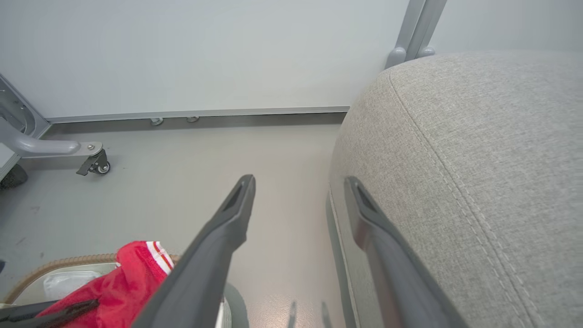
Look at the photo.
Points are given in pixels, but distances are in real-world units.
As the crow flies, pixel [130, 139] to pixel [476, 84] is 77.7cm.
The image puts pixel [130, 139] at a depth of 64.2cm.
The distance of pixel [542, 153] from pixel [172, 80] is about 62.5cm.
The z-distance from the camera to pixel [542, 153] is 14.5cm.
